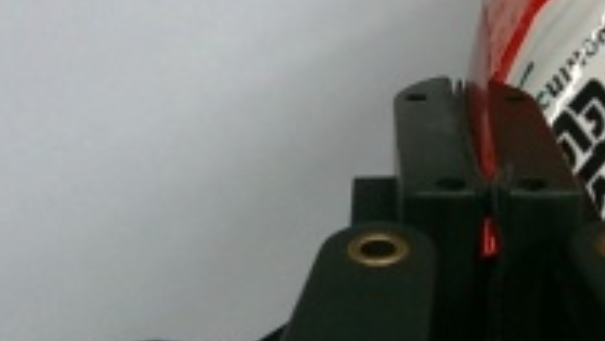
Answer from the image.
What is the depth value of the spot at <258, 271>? 136 mm
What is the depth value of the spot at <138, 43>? 164 mm
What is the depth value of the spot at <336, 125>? 151 mm
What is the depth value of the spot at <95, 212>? 144 mm
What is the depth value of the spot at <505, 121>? 103 mm
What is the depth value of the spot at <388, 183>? 100 mm
